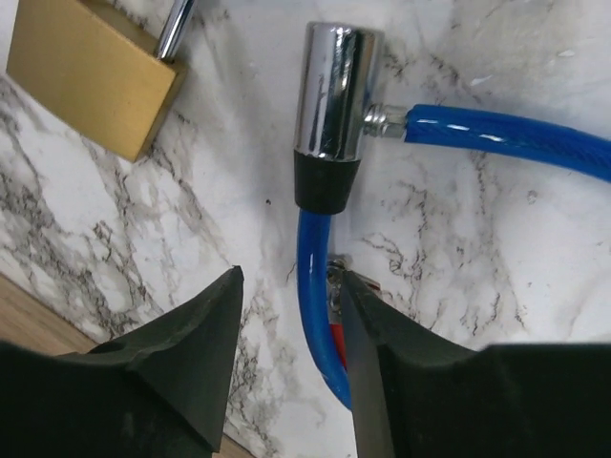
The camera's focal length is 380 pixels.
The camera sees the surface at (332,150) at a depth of 0.119 m.
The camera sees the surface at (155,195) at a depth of 0.177 m.
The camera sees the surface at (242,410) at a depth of 0.271 m.
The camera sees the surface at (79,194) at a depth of 0.186 m.
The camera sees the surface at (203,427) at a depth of 0.094 m.
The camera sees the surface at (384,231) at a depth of 0.166 m.
